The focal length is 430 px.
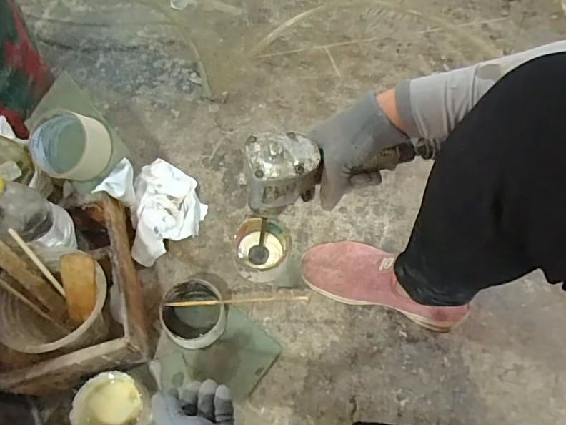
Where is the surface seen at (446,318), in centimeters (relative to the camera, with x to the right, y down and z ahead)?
(21.8, 14.1, 56.8)

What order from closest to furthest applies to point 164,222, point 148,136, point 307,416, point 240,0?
point 307,416
point 164,222
point 148,136
point 240,0

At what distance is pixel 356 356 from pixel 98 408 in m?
0.344

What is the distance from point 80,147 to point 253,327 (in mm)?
346

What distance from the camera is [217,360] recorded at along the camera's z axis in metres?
0.579

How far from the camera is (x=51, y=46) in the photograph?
0.870 meters

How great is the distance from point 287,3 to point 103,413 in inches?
33.81

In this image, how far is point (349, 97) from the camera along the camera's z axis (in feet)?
2.670

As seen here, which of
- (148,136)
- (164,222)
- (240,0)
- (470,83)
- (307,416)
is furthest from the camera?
(240,0)

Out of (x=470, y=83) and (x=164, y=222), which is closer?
(x=470, y=83)

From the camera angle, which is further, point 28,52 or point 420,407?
point 28,52

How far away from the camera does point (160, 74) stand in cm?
83.2

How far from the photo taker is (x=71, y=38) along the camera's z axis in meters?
0.880

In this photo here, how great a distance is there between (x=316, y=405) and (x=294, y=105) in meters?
0.515

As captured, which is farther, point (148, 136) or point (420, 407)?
point (148, 136)

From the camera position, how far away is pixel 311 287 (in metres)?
0.627

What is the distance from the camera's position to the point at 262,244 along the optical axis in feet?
2.121

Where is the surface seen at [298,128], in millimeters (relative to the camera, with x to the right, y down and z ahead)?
(28, -154, 780)

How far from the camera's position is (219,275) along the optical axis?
0.640m

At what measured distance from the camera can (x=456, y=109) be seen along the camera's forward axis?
35.7cm

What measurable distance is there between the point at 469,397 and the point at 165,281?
45.3 centimetres

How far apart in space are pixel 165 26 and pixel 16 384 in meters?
0.715

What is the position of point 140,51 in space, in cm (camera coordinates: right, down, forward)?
(-28.9, -32.6, 86.3)
